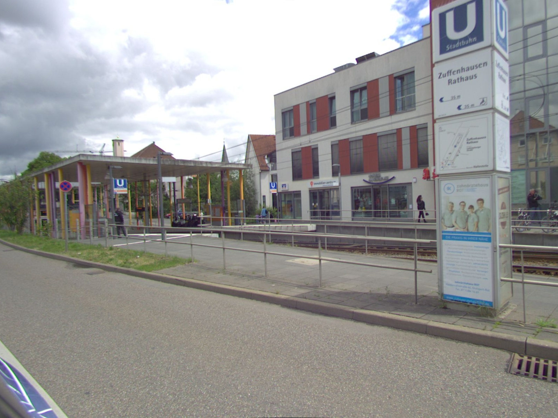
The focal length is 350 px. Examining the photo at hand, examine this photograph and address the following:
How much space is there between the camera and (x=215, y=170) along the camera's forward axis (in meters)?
30.5

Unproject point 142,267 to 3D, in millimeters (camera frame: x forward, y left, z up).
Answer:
(9519, 3668, -1535)

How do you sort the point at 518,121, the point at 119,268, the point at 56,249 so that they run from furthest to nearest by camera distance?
the point at 518,121 → the point at 56,249 → the point at 119,268

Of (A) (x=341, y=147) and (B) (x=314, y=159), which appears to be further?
(B) (x=314, y=159)

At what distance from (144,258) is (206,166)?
1768 centimetres

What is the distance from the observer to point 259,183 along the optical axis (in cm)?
5126

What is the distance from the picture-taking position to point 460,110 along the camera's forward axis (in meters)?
4.44

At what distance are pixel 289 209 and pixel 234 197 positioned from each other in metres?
16.5

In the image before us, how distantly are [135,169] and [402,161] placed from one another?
67.0 ft

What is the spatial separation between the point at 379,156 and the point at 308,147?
7.48 meters

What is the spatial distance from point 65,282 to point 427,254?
1216cm

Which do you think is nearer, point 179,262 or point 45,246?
point 179,262

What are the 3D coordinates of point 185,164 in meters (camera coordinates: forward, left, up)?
(26.96, 7.12, 3.35)

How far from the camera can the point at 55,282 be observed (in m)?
8.64

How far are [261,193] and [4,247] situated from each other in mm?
34453

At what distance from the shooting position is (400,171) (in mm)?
24881

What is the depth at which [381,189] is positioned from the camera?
26488 millimetres

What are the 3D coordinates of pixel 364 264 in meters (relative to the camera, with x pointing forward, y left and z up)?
(8.49, -2.12, -1.32)

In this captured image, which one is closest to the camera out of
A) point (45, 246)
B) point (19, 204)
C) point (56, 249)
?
point (56, 249)

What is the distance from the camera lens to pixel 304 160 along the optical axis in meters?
31.9

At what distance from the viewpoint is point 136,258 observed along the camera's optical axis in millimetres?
11387

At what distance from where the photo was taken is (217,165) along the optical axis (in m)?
28.9

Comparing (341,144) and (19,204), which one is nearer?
(19,204)
